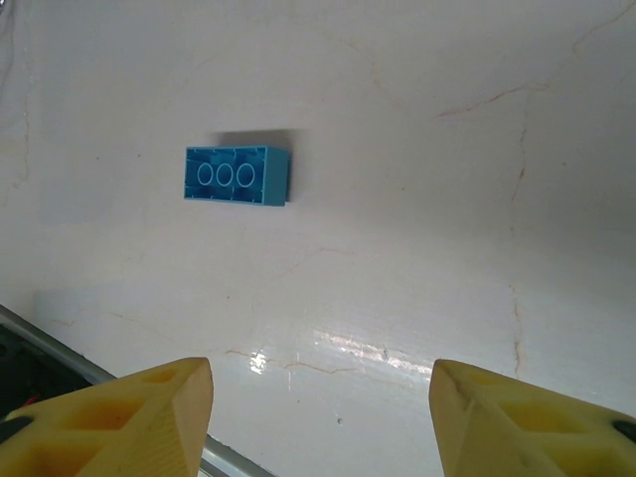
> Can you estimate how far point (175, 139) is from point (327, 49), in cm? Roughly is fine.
13
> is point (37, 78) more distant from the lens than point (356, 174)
Yes.
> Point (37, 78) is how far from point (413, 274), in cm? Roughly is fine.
42
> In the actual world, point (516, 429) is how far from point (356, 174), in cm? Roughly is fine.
15
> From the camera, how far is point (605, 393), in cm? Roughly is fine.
15
